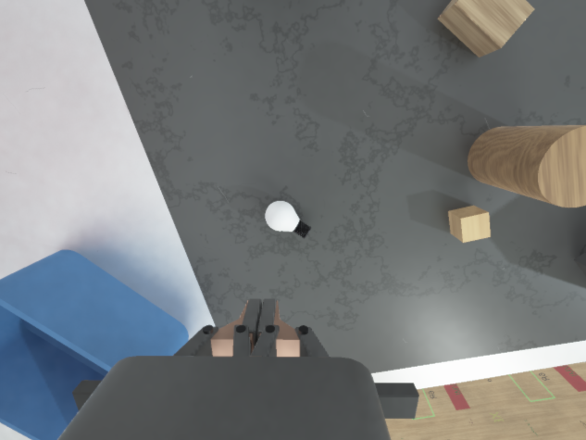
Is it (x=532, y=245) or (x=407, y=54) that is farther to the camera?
(x=532, y=245)

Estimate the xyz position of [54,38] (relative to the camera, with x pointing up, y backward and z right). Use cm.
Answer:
(13.5, -20.9, -17.7)

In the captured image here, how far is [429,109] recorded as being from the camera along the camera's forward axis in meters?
0.209

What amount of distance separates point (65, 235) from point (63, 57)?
14.9 cm

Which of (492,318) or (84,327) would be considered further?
(492,318)

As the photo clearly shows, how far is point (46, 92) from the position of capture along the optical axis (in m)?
0.221

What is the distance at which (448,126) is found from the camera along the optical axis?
21.1 cm

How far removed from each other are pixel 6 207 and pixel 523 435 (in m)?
0.823

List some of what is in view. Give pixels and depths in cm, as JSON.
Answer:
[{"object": "bulb", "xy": [285, 219], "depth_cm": 21.7}, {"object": "block", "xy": [485, 20], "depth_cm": 16.9}, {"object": "bin", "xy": [78, 322], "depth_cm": 21.7}, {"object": "cylinder", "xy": [536, 162], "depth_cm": 15.2}, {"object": "cube", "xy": [469, 223], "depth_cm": 21.3}]

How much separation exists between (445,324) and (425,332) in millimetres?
20

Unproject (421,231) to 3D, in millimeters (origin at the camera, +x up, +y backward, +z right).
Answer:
(-10, -238, 109)

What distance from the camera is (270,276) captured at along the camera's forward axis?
25.9 centimetres

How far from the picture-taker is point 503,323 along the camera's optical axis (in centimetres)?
26.0

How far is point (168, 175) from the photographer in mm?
235

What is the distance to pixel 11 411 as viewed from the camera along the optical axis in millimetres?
239

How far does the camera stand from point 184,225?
248 millimetres

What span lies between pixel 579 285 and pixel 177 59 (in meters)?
0.383

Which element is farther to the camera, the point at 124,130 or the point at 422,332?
the point at 422,332
